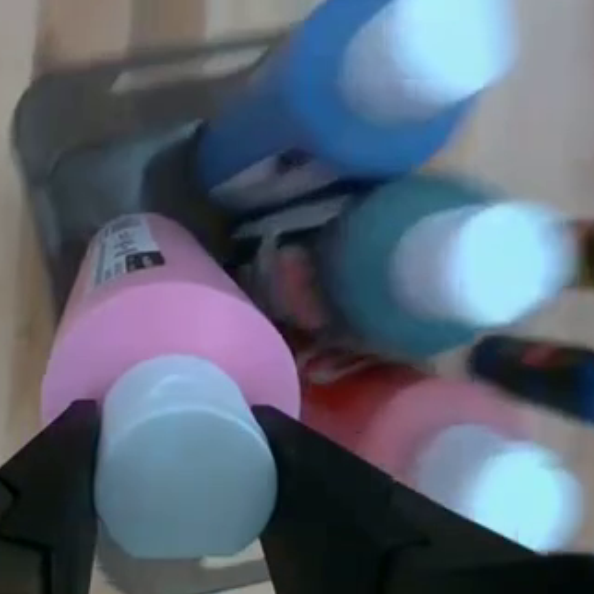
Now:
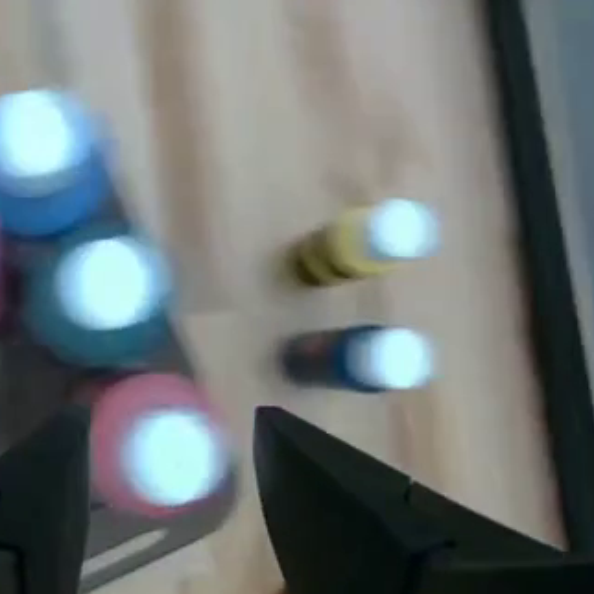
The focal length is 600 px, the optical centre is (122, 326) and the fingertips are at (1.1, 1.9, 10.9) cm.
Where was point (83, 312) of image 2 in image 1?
[448, 301]
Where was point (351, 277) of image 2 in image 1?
out of view
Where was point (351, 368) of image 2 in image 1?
out of view
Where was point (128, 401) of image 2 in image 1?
[436, 409]
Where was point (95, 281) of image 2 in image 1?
[481, 265]
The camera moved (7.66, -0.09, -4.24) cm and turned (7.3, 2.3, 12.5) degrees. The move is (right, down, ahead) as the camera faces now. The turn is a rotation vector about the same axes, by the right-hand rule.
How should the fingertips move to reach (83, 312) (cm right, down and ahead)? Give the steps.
In image 1: (448, 301)
Lens distortion: small
With the camera's turn undone = (448, 301) rotated by (-7.3, -2.3, -12.5) degrees = (412, 311)
Disparity in x = 412 - 83 = 329 px
Pixels from centre = 412 - 122 = 290 px
Depth = (focal length · move right - pixels from centre · move ahead) / disparity = (600 · 7.66 - 290 · (-4.24)) / 329 = (4596 - (-1229.6)) / 329 = 5825.6 / 329 = 17.7 cm
Right of the camera = (x - centre x) · depth / focal length = (83 - 122) · 17.7 / 600 = -1.2 cm
Down from the camera = (y - centre y) · depth / focal length = (312 - 326) · 17.7 / 600 = -0.4 cm
From the fingertips = (right, down, depth) - fingertips = (-1.2, -0.4, 17.7) - (1.1, 1.9, 10.9) = (-2.3, -2.3, 6.8) cm
Would closing now pinch that exact spot? no
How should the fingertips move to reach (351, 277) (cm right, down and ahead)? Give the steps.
In image 1: out of view, so can't triangulate
Estimated depth ≈ 30.6 cm
Right of the camera = (x - centre x) · depth / focal length = (351 - 122) · 30.6 / 600 = 11.7 cm
Down from the camera = (y - centre y) · depth / focal length = (277 - 326) · 30.6 / 600 = -2.5 cm
From the fingertips = (right, down, depth) - fingertips = (11.7, -2.5, 30.6) - (1.1, 1.9, 10.9) = (10.6, -4.4, 19.7) cm
Would closing now pinch that exact spot? no
